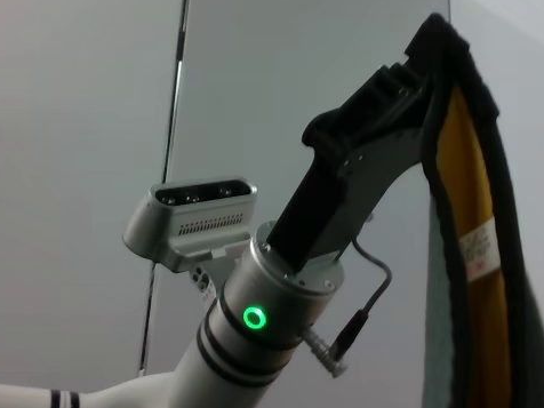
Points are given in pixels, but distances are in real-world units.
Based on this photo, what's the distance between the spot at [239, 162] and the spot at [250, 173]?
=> Approximately 19 mm.
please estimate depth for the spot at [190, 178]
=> Approximately 814 mm.
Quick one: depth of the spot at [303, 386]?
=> Approximately 774 mm.
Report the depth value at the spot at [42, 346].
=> Approximately 706 mm.
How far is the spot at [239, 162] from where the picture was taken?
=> Approximately 842 mm.
